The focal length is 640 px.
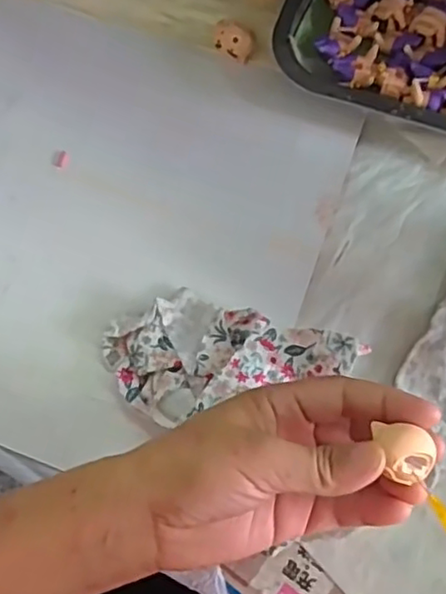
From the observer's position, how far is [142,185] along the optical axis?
16.80 inches

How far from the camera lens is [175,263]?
0.411 m

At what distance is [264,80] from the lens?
445mm

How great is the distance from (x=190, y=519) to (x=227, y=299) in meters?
0.162

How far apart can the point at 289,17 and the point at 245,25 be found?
0.034 m

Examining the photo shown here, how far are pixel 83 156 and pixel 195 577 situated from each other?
0.903ft

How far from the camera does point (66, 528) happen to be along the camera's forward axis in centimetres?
27.7

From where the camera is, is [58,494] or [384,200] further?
[384,200]

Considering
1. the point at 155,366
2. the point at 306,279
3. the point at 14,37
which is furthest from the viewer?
the point at 14,37

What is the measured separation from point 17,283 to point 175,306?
102 mm

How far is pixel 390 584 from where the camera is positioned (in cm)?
34.7

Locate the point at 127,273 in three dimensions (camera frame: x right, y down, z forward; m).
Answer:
(-0.060, -0.015, 0.406)

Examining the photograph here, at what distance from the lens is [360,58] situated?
42.6 centimetres

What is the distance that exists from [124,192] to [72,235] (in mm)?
45

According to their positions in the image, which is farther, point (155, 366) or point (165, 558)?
point (155, 366)

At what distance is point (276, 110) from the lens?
1.442ft

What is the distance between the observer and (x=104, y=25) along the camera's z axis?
46.1cm

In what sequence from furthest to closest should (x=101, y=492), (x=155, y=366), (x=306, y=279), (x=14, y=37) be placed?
(x=14, y=37)
(x=306, y=279)
(x=155, y=366)
(x=101, y=492)

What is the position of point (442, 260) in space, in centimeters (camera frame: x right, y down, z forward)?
(13.9, -2.3, 40.7)

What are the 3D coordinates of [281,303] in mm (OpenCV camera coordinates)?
(37, 4, 403)

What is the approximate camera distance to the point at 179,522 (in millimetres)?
274

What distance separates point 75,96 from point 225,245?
15.2 cm

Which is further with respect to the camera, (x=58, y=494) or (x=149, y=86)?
(x=149, y=86)
